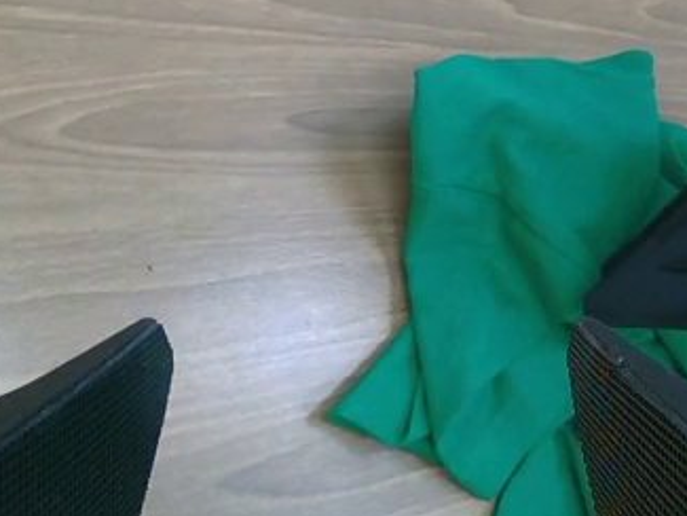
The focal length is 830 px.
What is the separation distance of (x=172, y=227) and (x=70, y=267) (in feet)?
0.14

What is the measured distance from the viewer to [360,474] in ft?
1.13

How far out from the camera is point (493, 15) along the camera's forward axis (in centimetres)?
43.7

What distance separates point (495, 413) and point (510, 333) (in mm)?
35

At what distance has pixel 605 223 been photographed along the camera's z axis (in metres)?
0.35

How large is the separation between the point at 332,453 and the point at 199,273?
91 mm

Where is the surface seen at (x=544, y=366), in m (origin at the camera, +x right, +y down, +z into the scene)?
(0.089, 0.048, 0.362)

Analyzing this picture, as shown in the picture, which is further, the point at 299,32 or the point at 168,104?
the point at 299,32

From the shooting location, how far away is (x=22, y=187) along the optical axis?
31.5 cm

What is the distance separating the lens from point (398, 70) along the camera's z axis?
0.40 metres

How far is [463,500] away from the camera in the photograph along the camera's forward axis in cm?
36.3

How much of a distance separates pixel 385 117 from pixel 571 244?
0.11 m

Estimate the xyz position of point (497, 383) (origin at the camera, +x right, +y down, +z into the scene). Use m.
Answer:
(0.068, 0.055, 0.360)

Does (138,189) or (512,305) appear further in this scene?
(512,305)

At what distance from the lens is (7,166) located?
315 mm

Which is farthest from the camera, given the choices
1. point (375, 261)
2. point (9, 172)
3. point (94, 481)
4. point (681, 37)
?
point (681, 37)

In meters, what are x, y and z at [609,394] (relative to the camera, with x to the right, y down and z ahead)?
(0.040, 0.020, 0.121)

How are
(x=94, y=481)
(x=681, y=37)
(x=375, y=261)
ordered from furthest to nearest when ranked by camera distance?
(x=681, y=37), (x=375, y=261), (x=94, y=481)

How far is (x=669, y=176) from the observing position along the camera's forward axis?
0.37m

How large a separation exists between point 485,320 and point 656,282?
7.6 cm

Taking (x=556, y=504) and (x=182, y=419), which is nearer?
(x=182, y=419)

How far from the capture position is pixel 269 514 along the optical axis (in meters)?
0.33

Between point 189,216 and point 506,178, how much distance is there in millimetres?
133
